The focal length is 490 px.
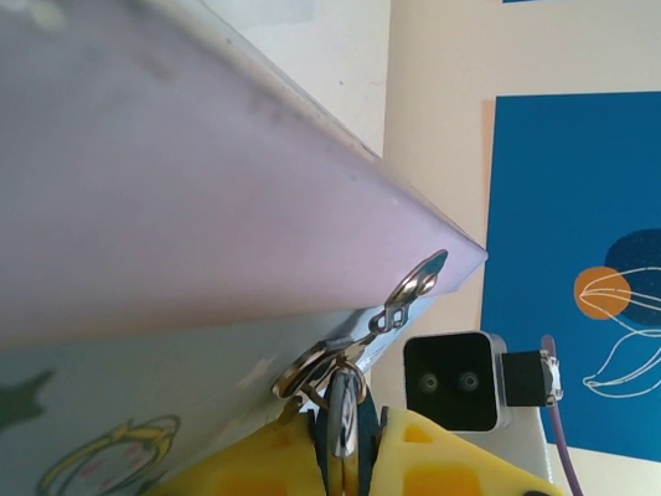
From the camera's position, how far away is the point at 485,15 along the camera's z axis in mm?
595

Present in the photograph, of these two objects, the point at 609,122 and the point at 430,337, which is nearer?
the point at 430,337

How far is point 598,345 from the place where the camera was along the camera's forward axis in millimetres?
558

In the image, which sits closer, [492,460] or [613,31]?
[492,460]

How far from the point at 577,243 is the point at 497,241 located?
90 millimetres

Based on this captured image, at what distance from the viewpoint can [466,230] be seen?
612mm

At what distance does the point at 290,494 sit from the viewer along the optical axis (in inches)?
2.47

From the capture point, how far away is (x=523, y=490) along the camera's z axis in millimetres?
62

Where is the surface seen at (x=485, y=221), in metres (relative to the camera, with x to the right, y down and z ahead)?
(0.192, -0.033, 0.601)

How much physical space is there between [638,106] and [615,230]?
0.462ft

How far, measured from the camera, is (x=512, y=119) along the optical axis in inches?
23.12

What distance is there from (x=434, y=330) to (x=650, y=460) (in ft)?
0.925

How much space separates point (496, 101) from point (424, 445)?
58.9 cm

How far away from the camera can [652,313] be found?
537 mm

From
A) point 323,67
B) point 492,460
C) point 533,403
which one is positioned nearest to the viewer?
point 492,460

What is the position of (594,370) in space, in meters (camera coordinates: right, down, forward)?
(0.311, 0.144, 0.559)

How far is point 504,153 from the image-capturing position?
1.941 feet

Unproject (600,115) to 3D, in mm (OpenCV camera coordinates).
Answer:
(311, -152, 553)

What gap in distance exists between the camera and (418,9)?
0.621m

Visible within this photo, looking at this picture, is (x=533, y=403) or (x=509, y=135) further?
(x=509, y=135)

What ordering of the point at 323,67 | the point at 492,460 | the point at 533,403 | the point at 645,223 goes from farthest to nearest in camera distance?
the point at 645,223 → the point at 323,67 → the point at 533,403 → the point at 492,460

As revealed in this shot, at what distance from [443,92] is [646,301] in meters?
0.344

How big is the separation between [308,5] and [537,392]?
12.31 inches
